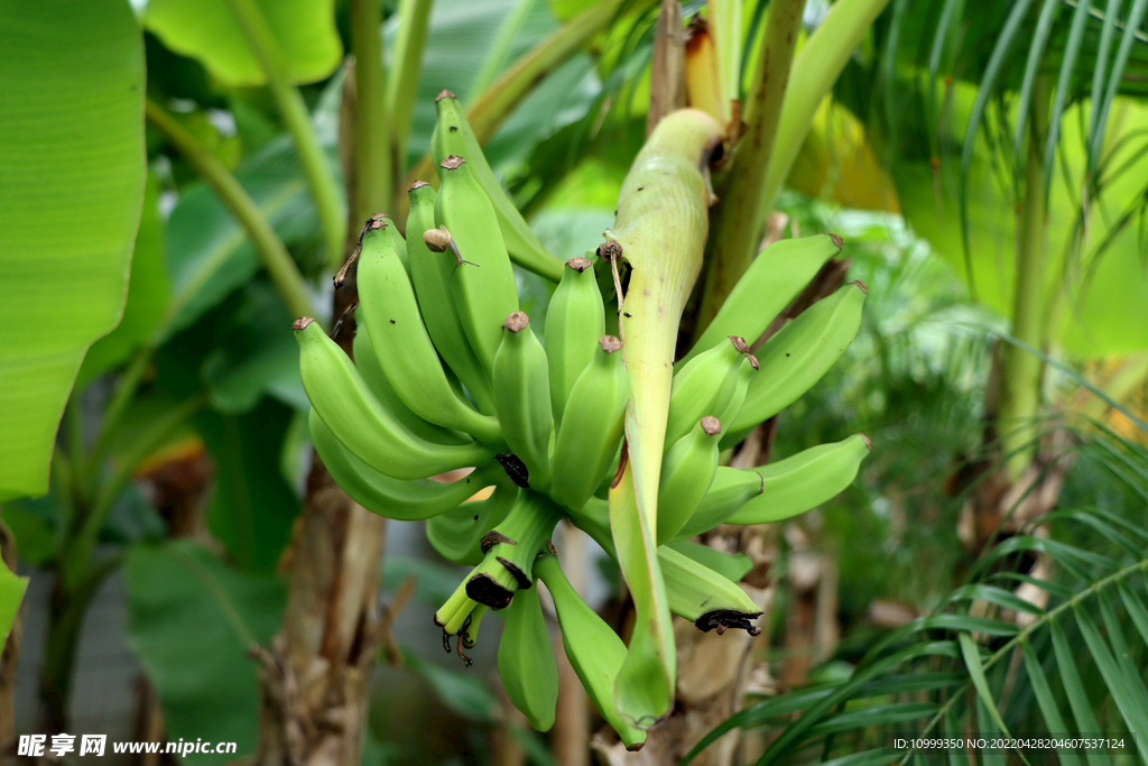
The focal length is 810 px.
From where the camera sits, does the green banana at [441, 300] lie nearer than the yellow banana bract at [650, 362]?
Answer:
Nope
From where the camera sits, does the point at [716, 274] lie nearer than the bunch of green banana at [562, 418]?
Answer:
Nope
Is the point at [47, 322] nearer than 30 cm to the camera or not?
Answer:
Nope
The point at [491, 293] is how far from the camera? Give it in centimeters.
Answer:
49.8 cm
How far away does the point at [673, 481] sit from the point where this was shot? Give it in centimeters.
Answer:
44.0 cm
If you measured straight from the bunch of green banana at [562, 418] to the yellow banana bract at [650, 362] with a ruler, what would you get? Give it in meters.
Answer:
0.063 m
